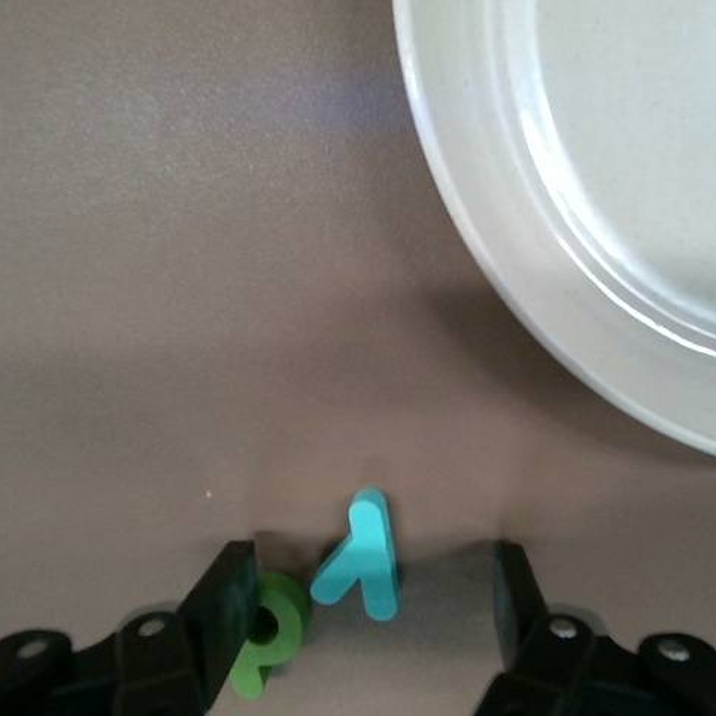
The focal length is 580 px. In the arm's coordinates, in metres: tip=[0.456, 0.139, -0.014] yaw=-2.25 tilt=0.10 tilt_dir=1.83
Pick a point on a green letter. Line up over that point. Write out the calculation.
Green letter: pixel (273, 631)
Going straight down, the gripper lands at: (380, 570)
Error right in the image ≈ -0.028 m
Error up in the image ≈ -0.013 m
Image right, in the arm's axes = (cos(yaw), sin(yaw)) = (cos(-2.25), sin(-2.25)) = (-0.628, -0.778)
Image up, in the arm's axes = (-sin(yaw), cos(yaw)) = (0.778, -0.628)
Move = error right × image right + error up × image up = -0.028 × (-0.628, -0.778) + (-0.013) × (0.778, -0.628) = (0.007, 0.030) m
Goal = tip + move = (0.456, 0.139) + (0.007, 0.030) = (0.463, 0.169) m
Length of the move = √(0.007² + 0.030²) = 0.031 m
Lined up before the move (within 0.02 m)? 0.031 ≥ 0.02, so no
